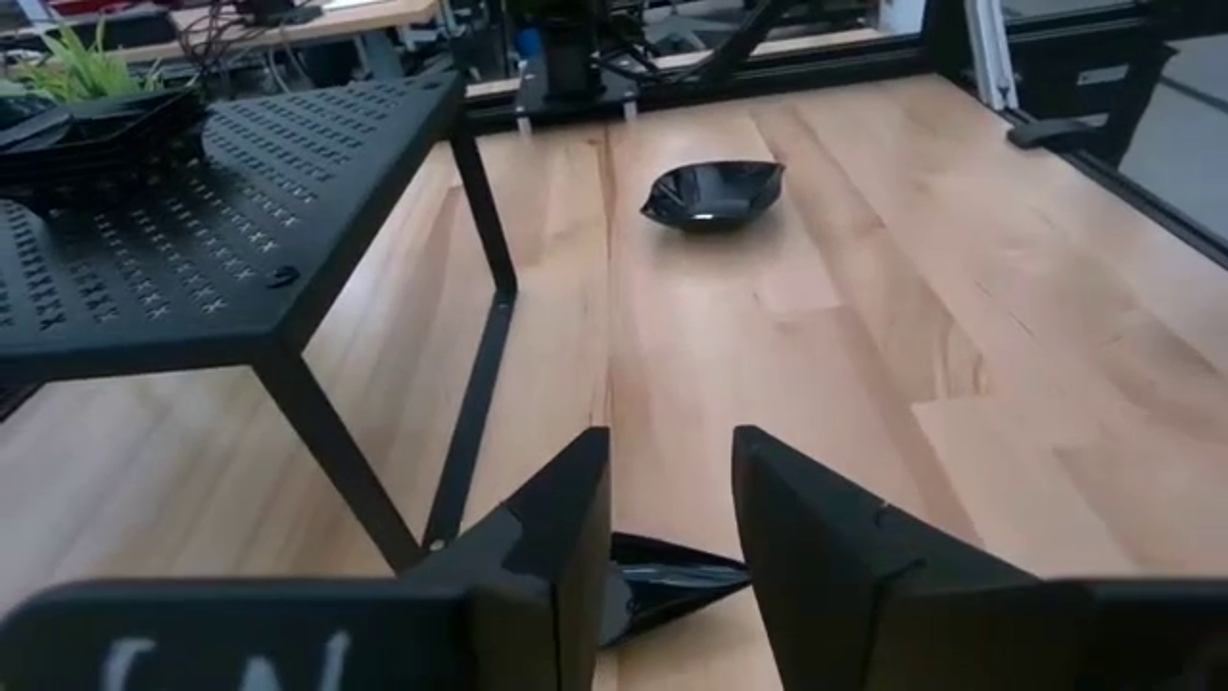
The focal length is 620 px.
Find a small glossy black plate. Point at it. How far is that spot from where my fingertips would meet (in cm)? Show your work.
Where the fingertips would meet: pixel (676, 461), depth ≈ 11.0 cm
Small glossy black plate: pixel (710, 194), depth ≈ 43.7 cm
Forward = object depth − fingertip depth = 43.7 − 11.0 = 32.7 cm
Right of the fingertips ≈ 5.5 cm
Down from the fingertips ≈ -13.0 cm
Straight-line distance = √(forward² + right² + down²) = √(32.7² + 5.5² + (-13.0)²) = 35.6 cm
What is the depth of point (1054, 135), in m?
0.467
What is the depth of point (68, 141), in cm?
23.5
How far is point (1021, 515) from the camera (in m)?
0.239
